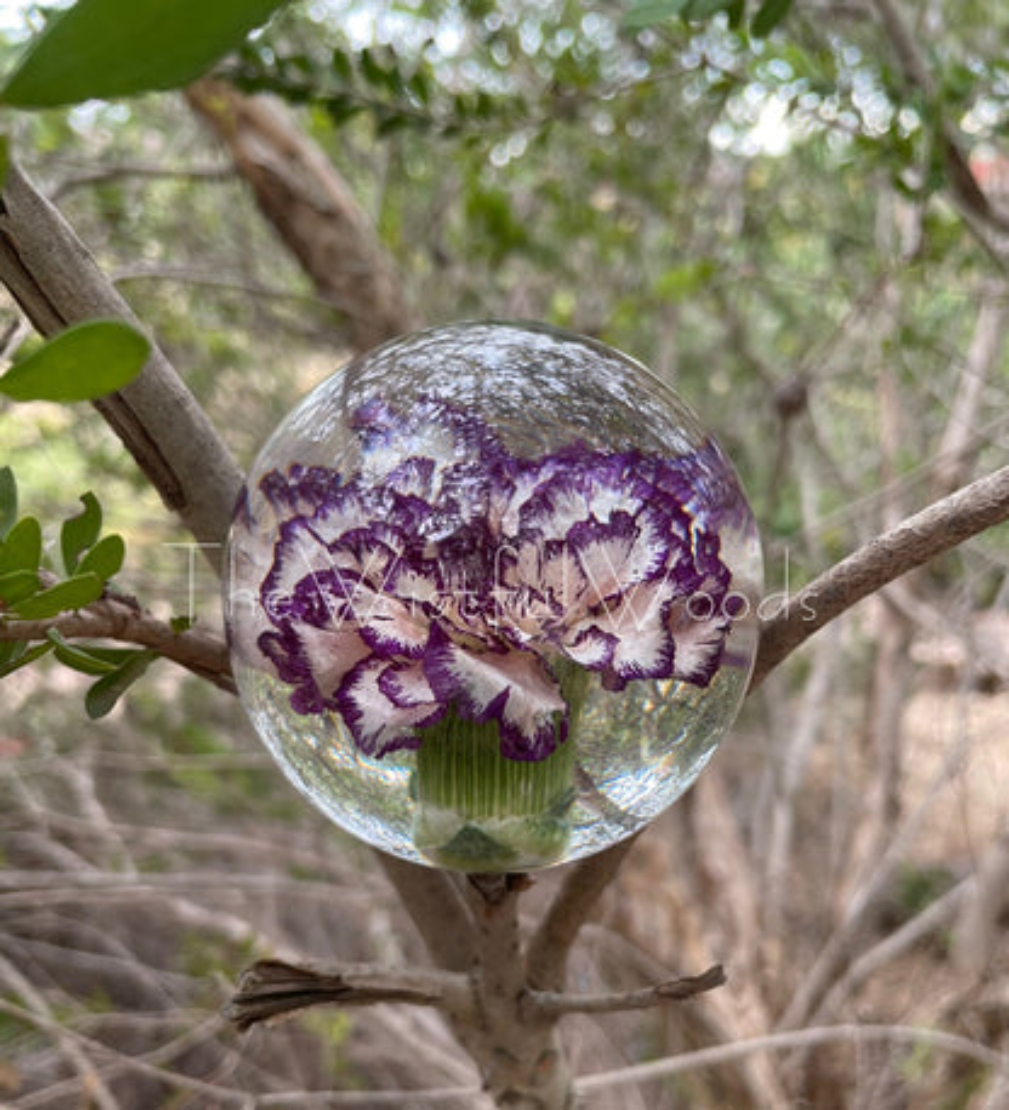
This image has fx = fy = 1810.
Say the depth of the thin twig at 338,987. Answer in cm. I'd estimate 30.8 cm.
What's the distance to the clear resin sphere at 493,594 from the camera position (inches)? 10.0 in from the camera.
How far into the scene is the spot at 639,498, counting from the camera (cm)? 25.8 cm.
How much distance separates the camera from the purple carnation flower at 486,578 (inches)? Around 10.0 in.
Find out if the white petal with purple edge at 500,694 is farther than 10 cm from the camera yes
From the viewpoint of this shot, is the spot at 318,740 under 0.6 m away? yes
